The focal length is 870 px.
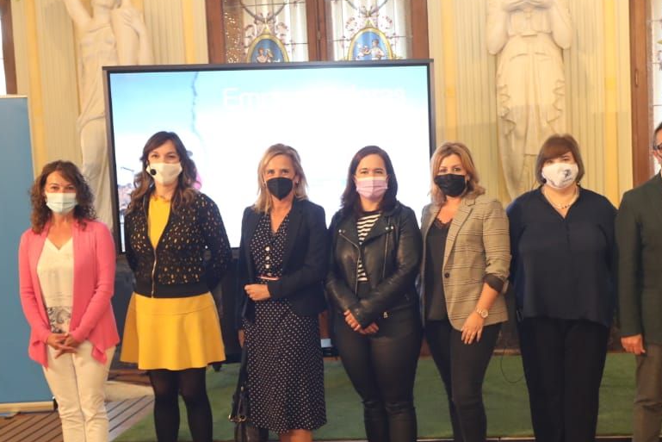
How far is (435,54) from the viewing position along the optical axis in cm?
586

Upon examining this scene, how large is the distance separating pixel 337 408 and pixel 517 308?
1.30 m

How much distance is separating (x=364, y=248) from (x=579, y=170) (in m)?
0.90

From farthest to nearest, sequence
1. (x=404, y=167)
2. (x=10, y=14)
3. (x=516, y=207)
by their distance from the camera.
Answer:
(x=10, y=14)
(x=404, y=167)
(x=516, y=207)

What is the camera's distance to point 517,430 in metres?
3.80

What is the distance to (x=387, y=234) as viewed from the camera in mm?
3412

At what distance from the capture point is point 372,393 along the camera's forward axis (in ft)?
11.5

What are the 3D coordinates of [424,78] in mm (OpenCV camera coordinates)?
(567, -848, 5212)

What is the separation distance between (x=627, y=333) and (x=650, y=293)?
0.18 m

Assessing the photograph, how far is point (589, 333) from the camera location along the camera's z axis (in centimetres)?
333

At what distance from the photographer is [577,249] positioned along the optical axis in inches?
130

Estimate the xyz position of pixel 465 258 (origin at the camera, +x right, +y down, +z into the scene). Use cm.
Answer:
(52, 14, 333)

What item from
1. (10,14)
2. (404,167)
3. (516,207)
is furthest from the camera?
(10,14)

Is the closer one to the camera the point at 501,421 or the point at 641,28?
the point at 501,421

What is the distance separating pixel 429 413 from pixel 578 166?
57.5 inches

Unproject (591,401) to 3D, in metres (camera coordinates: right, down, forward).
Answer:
(1.04, 0.72, 3.39)

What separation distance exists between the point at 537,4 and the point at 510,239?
2.50 meters

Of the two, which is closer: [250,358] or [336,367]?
[250,358]

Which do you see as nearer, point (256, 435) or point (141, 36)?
point (256, 435)

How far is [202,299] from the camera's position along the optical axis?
11.7 ft

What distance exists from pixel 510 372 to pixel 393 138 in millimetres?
1549

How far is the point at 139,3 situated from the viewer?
614 cm

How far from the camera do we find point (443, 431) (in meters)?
3.82
